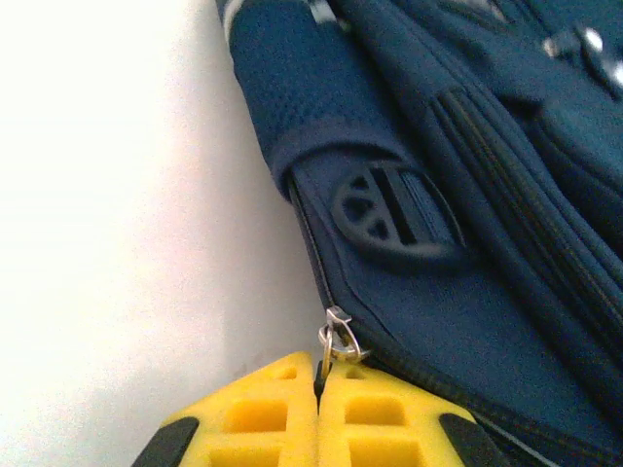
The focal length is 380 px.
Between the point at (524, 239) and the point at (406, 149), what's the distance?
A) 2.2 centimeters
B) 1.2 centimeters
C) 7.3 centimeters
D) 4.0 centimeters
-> D
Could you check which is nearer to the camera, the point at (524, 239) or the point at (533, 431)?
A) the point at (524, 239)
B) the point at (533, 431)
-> B
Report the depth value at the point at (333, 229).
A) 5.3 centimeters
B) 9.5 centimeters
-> B
